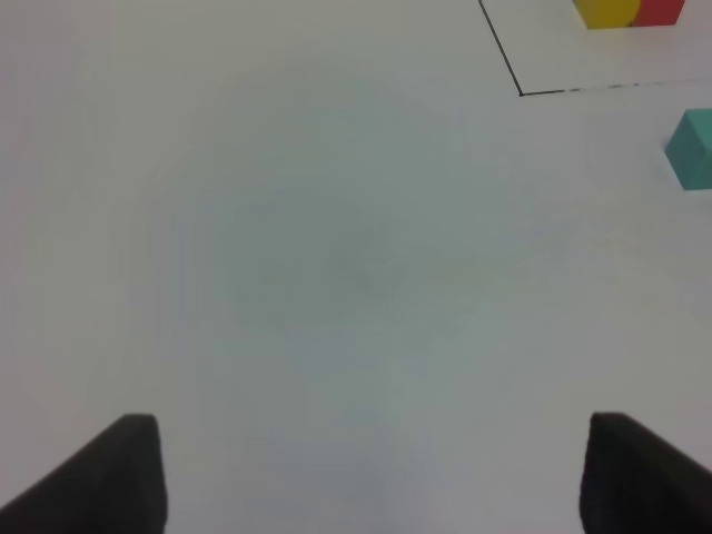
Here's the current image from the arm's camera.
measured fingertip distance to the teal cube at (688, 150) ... 422 millimetres
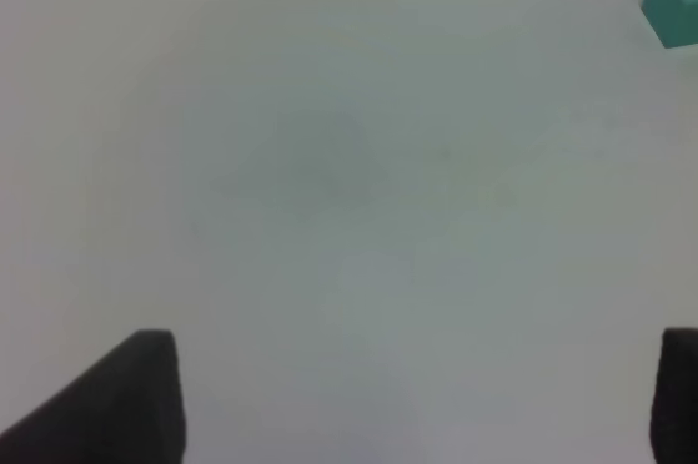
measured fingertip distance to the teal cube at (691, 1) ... 398 millimetres
